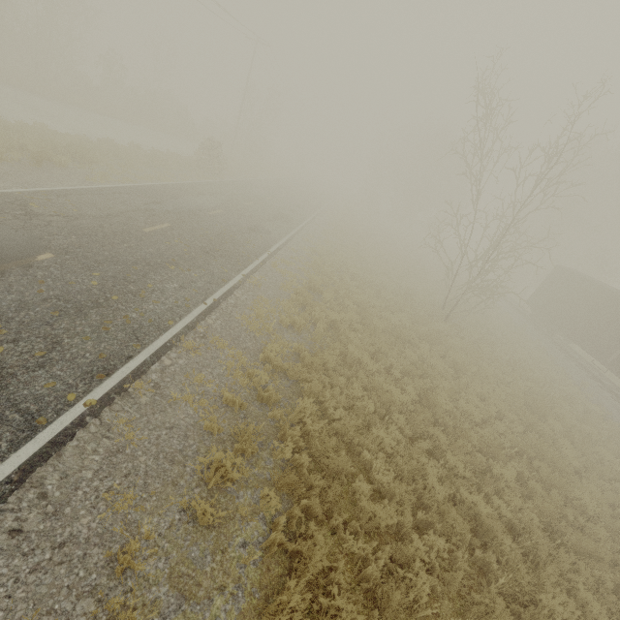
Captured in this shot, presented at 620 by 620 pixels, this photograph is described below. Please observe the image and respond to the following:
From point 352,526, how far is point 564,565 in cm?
457

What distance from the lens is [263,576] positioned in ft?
14.2

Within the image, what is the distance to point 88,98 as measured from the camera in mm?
30141

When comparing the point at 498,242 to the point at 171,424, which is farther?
the point at 498,242

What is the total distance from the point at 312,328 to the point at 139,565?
25.0 ft

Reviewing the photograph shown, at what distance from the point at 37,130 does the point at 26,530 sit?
20.2m

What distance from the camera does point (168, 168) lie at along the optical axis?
2078cm

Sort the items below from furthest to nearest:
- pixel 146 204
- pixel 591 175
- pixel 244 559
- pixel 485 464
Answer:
1. pixel 591 175
2. pixel 146 204
3. pixel 485 464
4. pixel 244 559

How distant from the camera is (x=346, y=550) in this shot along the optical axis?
16.7ft

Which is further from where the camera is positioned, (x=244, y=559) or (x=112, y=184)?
(x=112, y=184)

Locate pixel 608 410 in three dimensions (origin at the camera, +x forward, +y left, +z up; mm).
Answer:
(15594, -15033, -5044)

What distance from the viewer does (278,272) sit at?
531 inches

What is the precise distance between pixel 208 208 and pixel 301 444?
45.0ft

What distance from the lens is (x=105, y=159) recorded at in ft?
53.0

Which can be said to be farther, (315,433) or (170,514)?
(315,433)

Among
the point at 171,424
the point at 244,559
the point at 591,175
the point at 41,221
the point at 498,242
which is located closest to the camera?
the point at 244,559

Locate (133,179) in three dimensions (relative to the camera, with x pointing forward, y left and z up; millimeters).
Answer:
(15938, 9089, 6699)

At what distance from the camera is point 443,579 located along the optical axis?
5.34 m

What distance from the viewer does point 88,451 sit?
4621 millimetres

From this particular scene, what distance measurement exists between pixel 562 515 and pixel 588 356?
23.5 m

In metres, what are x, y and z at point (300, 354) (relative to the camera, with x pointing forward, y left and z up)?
(9.05, 0.27, -1.29)

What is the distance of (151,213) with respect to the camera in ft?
41.0
